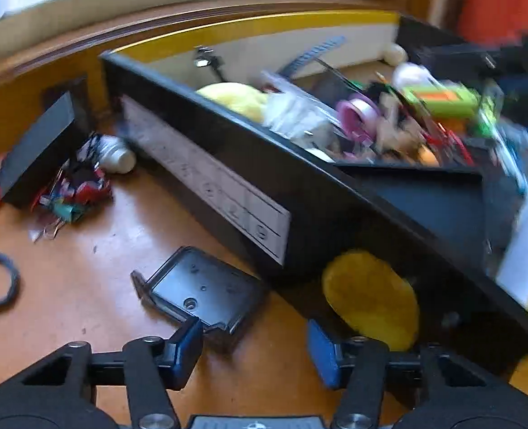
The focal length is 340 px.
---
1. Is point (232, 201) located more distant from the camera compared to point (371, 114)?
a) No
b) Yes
a) No
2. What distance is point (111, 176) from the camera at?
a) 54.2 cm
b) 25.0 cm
b) 25.0 cm
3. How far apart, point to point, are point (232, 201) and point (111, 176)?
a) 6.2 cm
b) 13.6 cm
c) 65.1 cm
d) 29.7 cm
b) 13.6 cm
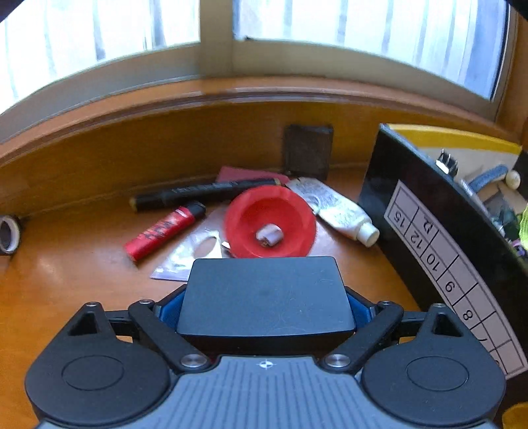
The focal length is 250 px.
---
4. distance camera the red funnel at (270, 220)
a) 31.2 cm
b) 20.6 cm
b) 20.6 cm
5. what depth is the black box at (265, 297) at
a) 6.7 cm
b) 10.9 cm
b) 10.9 cm
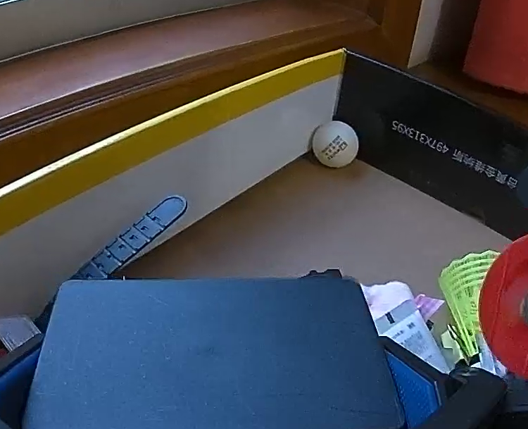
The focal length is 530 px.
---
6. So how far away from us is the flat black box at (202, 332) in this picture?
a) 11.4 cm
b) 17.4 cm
a) 11.4 cm
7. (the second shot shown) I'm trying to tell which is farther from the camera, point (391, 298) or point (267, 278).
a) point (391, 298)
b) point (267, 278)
a) point (391, 298)
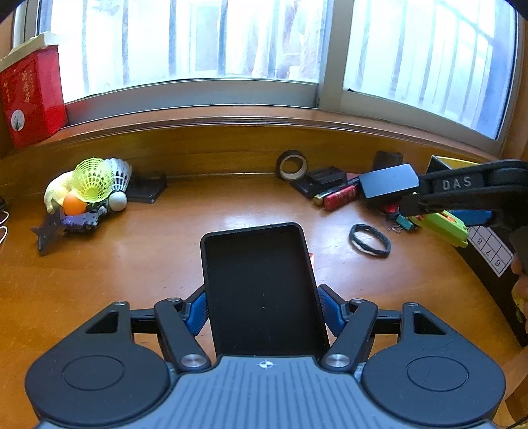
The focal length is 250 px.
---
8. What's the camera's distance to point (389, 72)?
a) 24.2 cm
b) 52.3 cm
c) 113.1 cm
b) 52.3 cm
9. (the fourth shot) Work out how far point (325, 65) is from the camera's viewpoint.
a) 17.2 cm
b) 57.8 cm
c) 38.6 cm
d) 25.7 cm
c) 38.6 cm
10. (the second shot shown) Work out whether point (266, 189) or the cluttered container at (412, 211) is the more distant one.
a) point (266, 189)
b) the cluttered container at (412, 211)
a) point (266, 189)
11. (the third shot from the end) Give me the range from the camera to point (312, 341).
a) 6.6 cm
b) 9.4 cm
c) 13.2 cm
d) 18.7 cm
b) 9.4 cm
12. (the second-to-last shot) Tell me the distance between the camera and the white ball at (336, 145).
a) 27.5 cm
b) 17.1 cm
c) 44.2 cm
c) 44.2 cm
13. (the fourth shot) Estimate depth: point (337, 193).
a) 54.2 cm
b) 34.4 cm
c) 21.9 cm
b) 34.4 cm
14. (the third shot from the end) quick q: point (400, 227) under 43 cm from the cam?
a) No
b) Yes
b) Yes
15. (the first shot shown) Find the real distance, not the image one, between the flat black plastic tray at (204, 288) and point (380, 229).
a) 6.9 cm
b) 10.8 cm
b) 10.8 cm
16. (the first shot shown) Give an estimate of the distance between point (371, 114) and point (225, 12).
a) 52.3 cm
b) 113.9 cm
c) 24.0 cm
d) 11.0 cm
c) 24.0 cm
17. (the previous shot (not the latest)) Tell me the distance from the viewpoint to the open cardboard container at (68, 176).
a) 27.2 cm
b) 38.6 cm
a) 27.2 cm
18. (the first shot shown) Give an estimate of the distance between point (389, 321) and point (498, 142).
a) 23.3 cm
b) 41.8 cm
a) 23.3 cm
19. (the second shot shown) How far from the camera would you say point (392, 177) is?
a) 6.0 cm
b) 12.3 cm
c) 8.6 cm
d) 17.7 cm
d) 17.7 cm
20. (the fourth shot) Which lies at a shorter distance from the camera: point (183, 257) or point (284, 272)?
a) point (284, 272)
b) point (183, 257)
a) point (284, 272)
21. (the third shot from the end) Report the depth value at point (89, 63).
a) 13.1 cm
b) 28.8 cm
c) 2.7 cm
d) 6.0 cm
b) 28.8 cm
